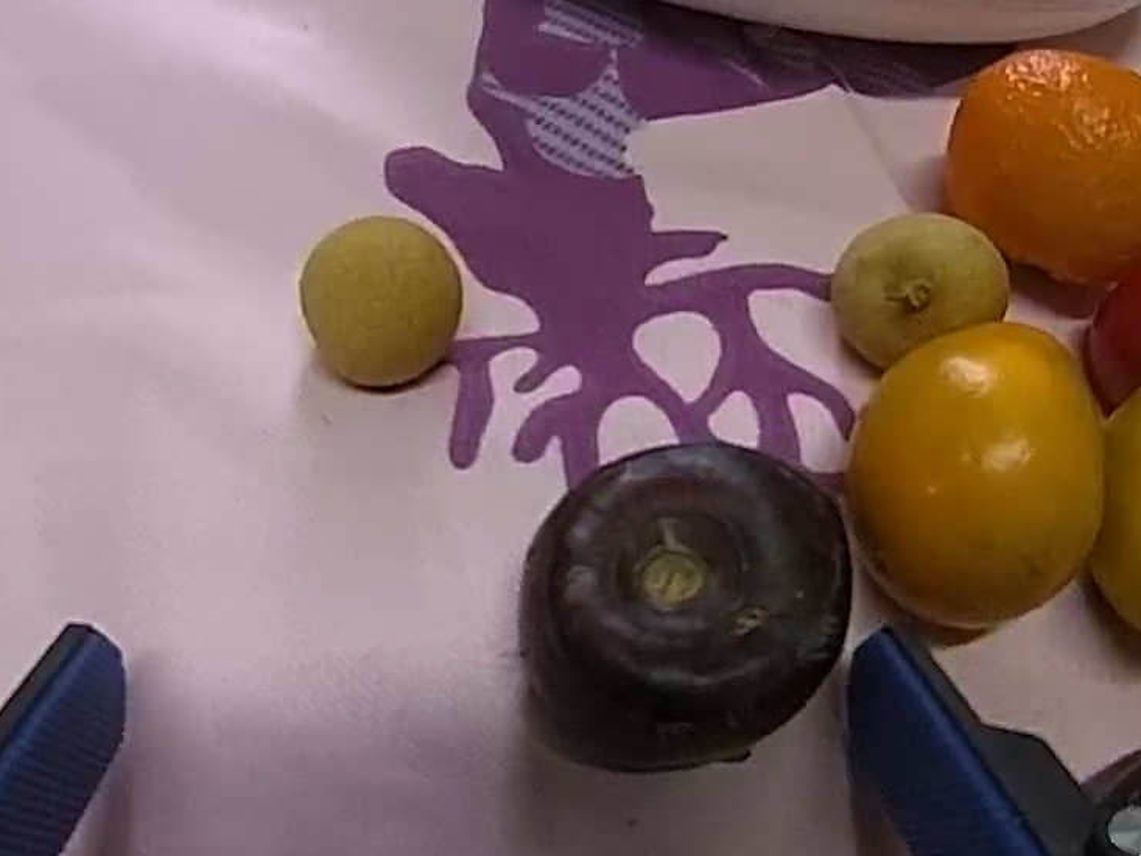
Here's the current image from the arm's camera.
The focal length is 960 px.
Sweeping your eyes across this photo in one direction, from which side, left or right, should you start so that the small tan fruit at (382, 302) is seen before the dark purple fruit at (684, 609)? Left.
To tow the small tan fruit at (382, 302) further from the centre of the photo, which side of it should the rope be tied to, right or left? Left.
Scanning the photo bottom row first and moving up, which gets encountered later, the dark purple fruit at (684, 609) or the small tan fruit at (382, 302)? The small tan fruit.
